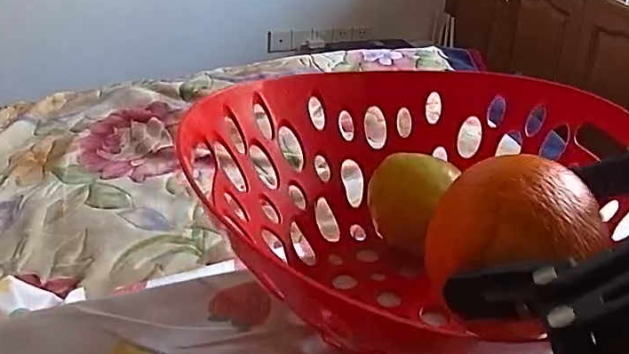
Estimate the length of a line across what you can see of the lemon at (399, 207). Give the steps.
Physical size ≈ 5.4 cm
Opposite edges: (383, 240), (425, 155)
Size in pixels = √((425 − 383)² + (240 − 155)²) = 95 px
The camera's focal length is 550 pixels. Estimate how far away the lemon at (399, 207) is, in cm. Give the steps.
Distance from the camera = focal length × physical size ÷ size in pixels = 550 × 5.4 ÷ 95 = 31.3 cm
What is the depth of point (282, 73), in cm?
118.8
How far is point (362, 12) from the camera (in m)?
2.03
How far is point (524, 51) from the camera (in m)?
1.77
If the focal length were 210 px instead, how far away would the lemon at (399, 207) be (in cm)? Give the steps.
Distance from the camera = focal length × physical size ÷ size in pixels = 210 × 5.4 ÷ 95 = 11.9 cm
